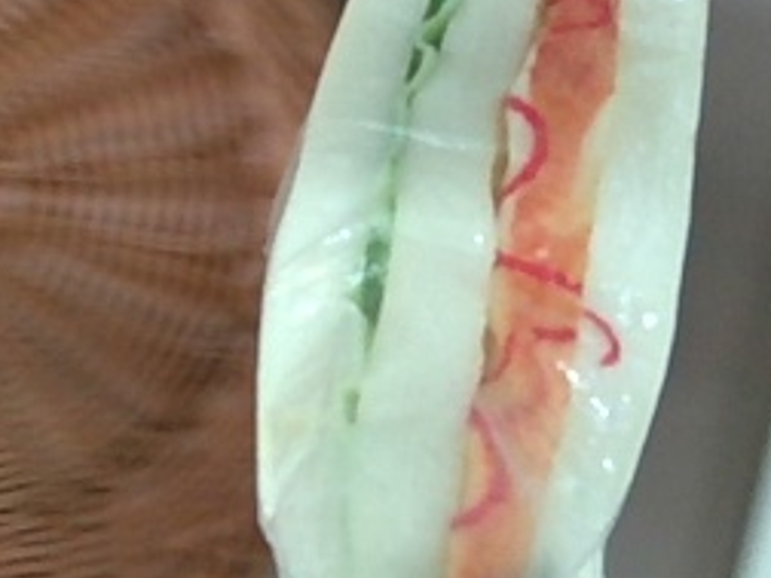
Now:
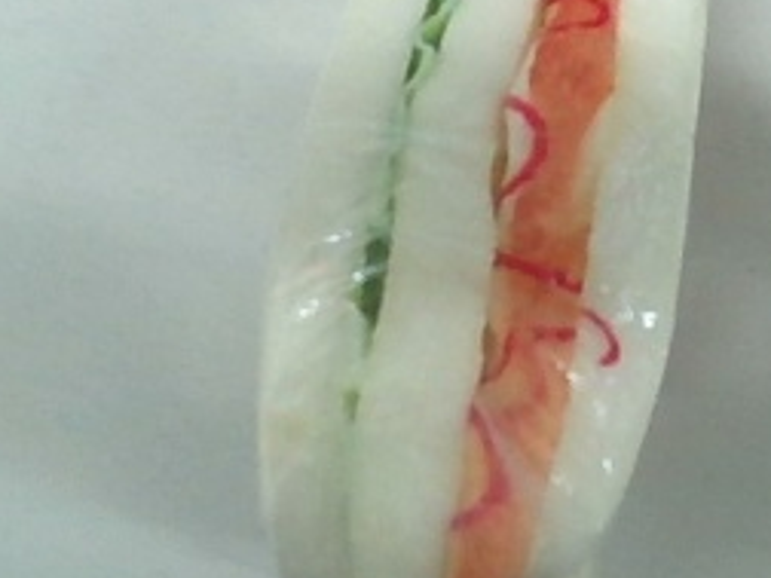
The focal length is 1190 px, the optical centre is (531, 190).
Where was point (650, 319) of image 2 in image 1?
moved
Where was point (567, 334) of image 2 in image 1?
moved
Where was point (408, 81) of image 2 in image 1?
moved
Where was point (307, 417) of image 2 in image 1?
moved
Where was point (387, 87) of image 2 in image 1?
moved
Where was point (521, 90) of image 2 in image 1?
moved
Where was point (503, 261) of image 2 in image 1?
moved
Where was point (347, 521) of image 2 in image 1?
moved
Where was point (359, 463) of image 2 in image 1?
moved
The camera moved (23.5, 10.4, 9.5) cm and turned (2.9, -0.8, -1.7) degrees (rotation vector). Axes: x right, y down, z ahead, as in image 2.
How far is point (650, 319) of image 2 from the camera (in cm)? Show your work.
Match in image 1: it moved, so can't triangulate
Estimated depth ~ 14.4 cm
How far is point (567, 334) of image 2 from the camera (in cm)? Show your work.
Match in image 1: it moved, so can't triangulate
Estimated depth ~ 14.1 cm
